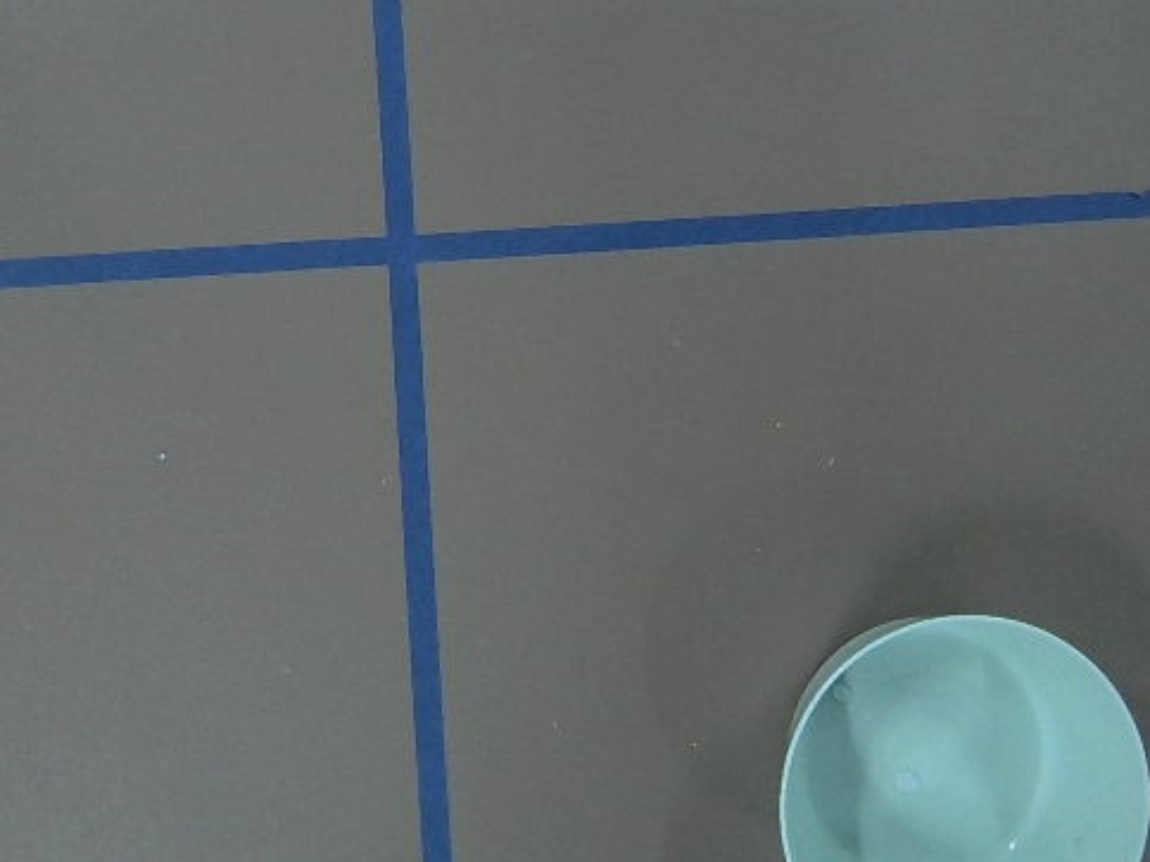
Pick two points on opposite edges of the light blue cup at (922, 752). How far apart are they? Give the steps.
Real span ≈ 11.9 cm
Edges: (787, 752), (1144, 752)
Span in the image = 1144 - 787 = 357 px
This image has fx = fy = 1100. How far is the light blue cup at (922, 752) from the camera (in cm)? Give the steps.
Distance from the camera = focal length × real span / span in the image = 1100 × 11.9 / 357 = 36.7 cm
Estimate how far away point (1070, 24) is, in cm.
40.8
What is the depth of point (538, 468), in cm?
39.4
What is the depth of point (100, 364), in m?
0.386
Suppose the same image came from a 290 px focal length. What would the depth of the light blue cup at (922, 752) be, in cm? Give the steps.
Distance from the camera = focal length × real span / span in the image = 290 × 11.9 / 357 = 9.7 cm
